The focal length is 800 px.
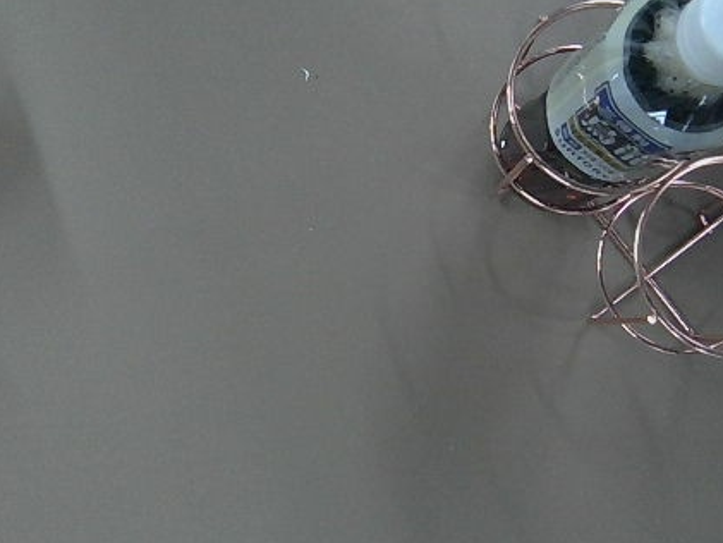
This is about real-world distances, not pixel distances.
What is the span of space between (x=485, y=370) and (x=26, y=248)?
0.26m

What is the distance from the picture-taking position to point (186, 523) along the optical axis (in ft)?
1.45

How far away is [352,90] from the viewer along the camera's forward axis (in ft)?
1.50

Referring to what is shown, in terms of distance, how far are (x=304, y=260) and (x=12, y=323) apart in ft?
0.54

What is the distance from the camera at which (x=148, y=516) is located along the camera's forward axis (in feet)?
1.45

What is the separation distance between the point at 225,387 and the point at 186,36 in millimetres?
201

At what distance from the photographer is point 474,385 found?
1.457 ft

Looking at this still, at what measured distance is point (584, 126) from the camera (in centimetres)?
30.7

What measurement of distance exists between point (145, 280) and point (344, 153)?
0.433 ft

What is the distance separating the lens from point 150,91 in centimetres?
46.0

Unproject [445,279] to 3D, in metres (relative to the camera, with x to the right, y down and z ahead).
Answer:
(0.047, 0.004, 0.449)

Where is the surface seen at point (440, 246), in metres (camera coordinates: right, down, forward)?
(0.045, -0.014, 0.450)

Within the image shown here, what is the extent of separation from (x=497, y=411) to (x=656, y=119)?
0.22 meters

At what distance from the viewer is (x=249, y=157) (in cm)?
45.6

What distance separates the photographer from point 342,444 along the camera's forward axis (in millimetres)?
443

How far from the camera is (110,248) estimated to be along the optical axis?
0.45m

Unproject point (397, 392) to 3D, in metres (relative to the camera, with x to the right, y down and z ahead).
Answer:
(0.020, 0.067, 0.444)

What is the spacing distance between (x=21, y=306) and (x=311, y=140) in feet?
0.61
